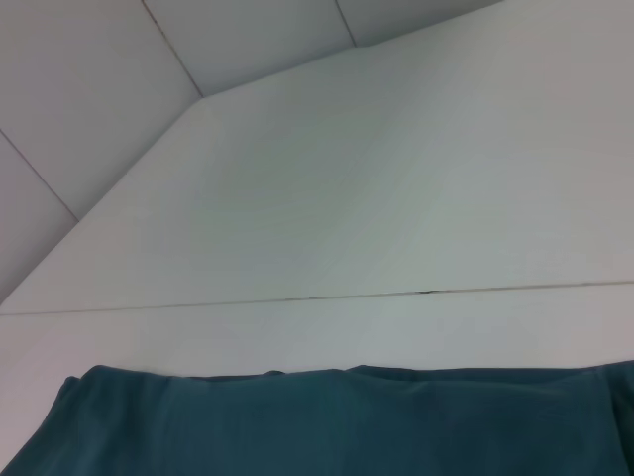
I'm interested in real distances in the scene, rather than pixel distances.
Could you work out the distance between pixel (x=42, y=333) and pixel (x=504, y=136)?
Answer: 23.5 inches
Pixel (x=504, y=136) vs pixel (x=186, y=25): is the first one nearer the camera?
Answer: Yes
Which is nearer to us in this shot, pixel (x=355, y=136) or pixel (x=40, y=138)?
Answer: Pixel (x=355, y=136)
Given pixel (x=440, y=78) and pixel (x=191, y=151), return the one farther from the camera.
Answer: Pixel (x=191, y=151)
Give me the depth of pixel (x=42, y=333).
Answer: 29.9 inches
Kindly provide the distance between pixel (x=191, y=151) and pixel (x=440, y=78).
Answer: 18.1 inches
